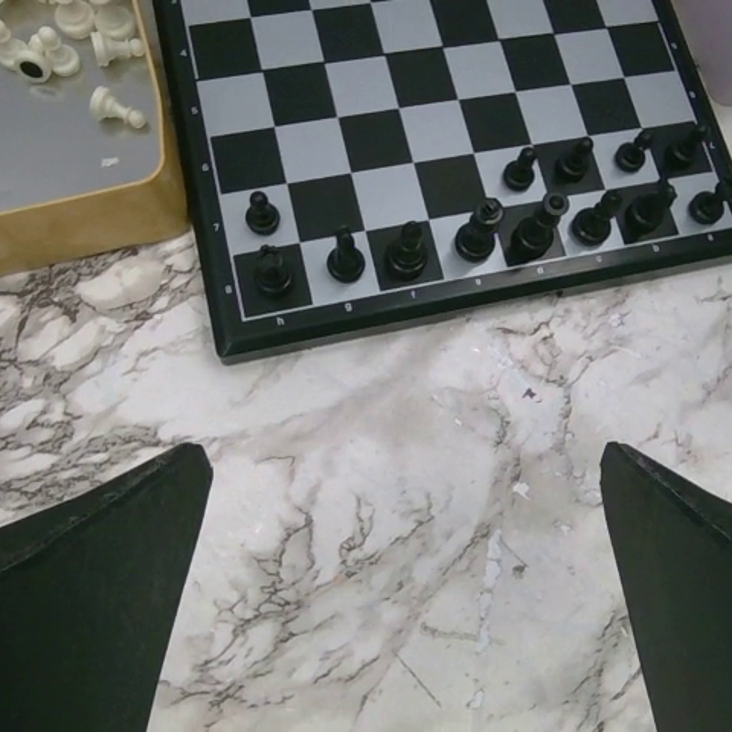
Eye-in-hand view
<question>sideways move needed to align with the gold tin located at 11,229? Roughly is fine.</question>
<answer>7 in left</answer>
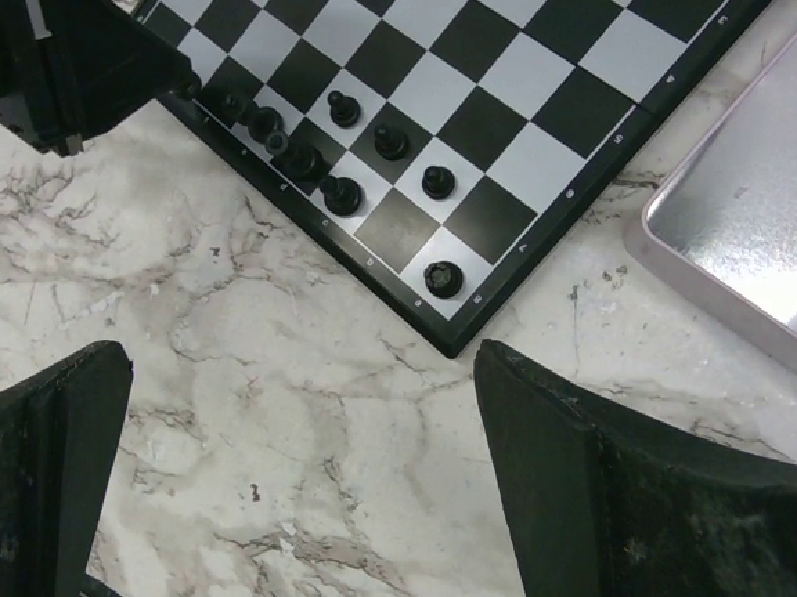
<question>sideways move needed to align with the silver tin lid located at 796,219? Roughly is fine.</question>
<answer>8 in right</answer>
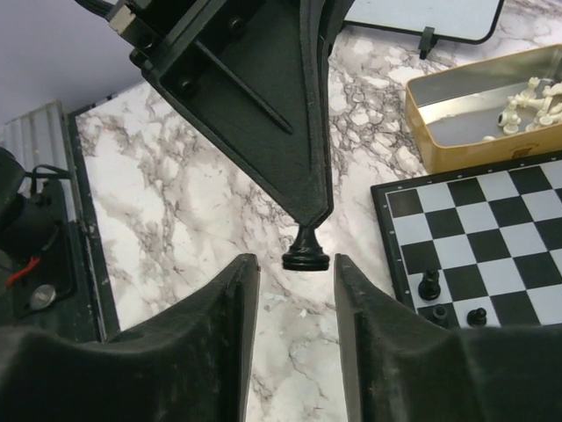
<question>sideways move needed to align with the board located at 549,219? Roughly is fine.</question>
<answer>9 in right</answer>
